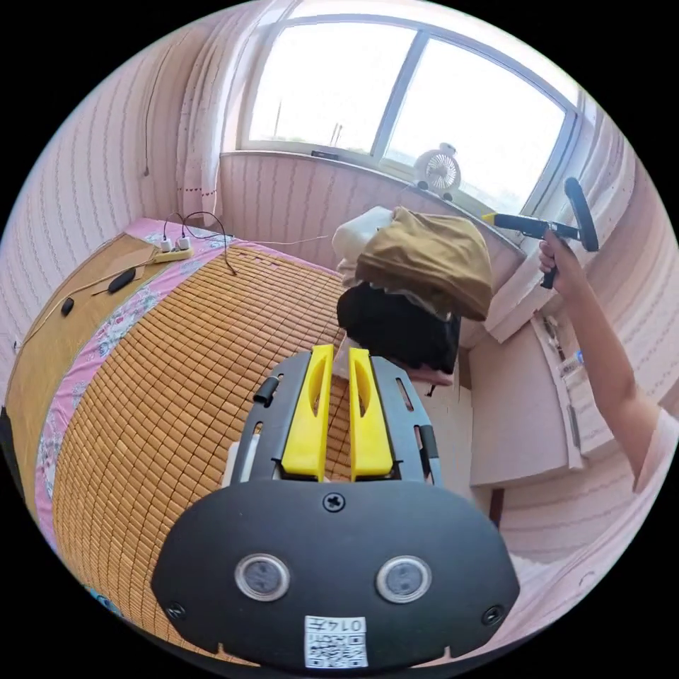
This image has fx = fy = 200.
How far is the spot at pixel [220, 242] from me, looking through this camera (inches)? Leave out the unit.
27.4
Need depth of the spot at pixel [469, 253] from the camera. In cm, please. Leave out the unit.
26.2
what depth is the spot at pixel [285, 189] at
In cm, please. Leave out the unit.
93.2
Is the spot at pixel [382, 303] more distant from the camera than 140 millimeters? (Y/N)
Y
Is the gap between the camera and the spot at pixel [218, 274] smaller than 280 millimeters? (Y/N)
N
